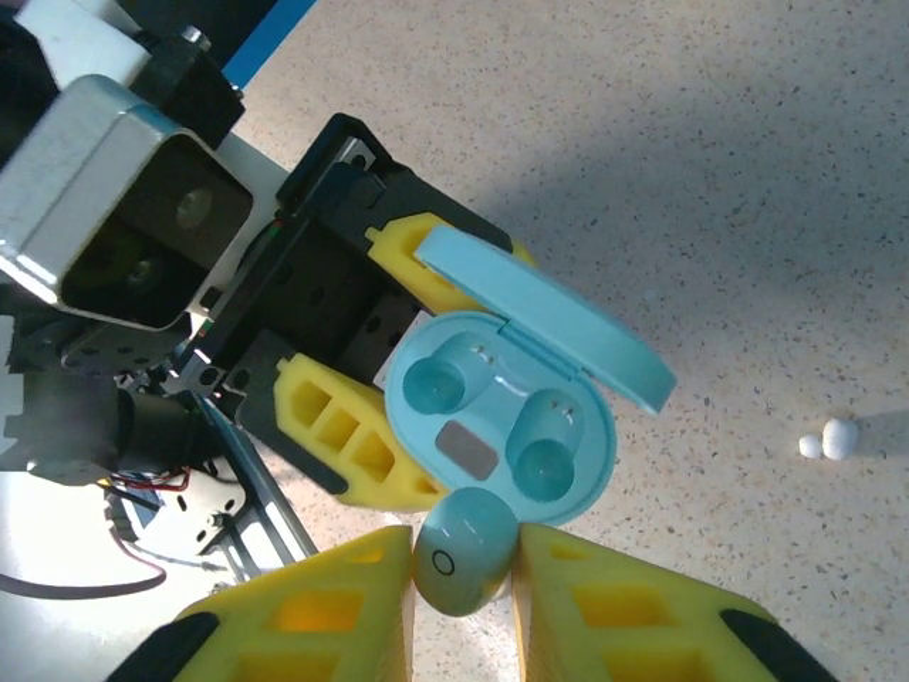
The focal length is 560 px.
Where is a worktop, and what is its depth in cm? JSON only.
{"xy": [739, 213], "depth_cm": 33.3}
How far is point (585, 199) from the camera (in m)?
0.376
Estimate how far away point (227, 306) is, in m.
0.158
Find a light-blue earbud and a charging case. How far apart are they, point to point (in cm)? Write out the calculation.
Light-blue earbud: at (460, 566), depth ≈ 8.4 cm
Charging case: at (504, 419), depth ≈ 13.0 cm
Gap across the image ≈ 1.9 cm
Depth gap = 13.0 − 8.4 = 4.6 cm
Total distance = √(gap across the image² + depth gap²) = √(1.9² + 4.6²) = 5.0 cm
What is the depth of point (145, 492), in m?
0.474
